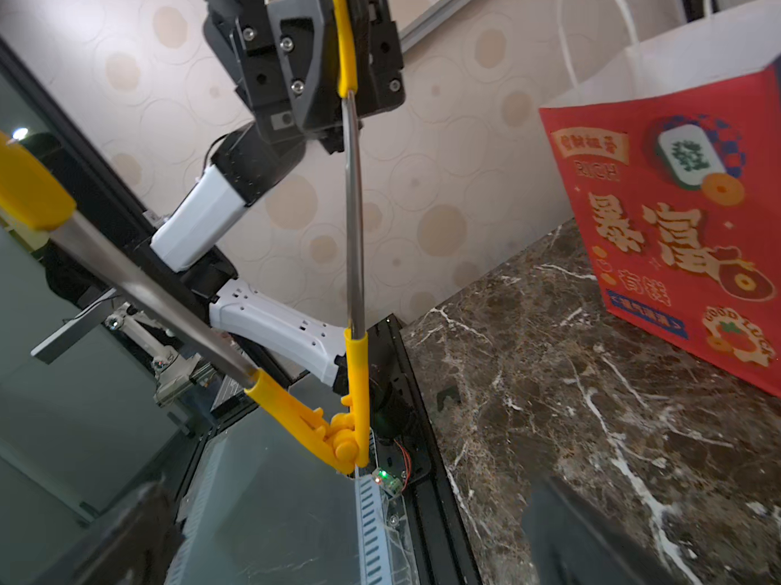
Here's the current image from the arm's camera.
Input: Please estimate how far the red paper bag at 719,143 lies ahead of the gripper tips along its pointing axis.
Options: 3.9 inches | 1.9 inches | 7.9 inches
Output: 7.9 inches
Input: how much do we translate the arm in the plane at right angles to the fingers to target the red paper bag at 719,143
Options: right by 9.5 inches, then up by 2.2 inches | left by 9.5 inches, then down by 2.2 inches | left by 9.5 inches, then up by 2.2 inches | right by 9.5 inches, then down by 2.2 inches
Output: right by 9.5 inches, then up by 2.2 inches
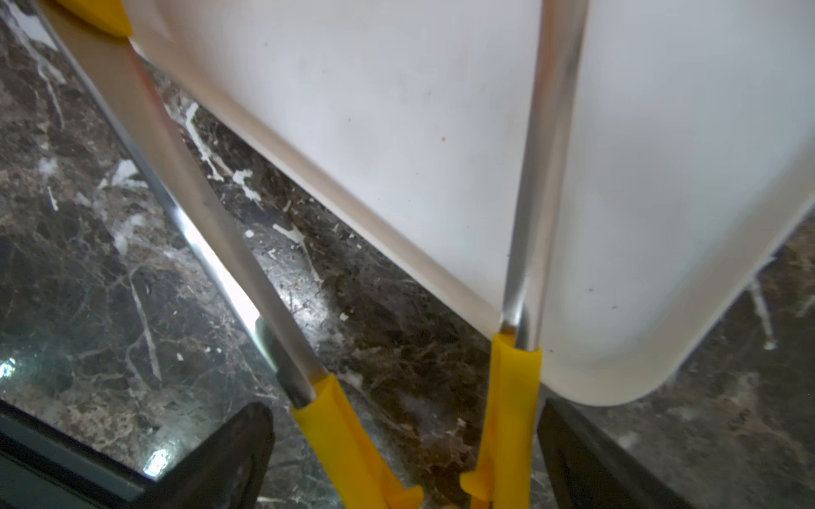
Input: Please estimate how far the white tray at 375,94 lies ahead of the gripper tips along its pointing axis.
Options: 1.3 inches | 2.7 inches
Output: 2.7 inches
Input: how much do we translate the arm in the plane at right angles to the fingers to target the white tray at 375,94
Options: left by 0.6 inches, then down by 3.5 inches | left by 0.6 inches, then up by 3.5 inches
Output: left by 0.6 inches, then up by 3.5 inches
